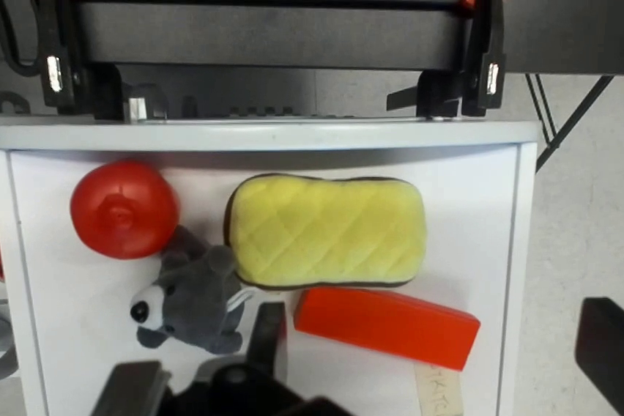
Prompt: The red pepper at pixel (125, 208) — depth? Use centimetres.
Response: Somewhere near 20.6cm.

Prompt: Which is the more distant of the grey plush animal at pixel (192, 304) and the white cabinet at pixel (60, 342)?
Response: Farther: the white cabinet

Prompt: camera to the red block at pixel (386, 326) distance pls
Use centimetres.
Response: 26.9cm or so.

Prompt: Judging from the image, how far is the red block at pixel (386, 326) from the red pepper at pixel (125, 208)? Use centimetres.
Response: Straight line: 13.4cm.

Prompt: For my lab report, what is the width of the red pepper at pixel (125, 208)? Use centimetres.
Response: Probably around 4.0cm.

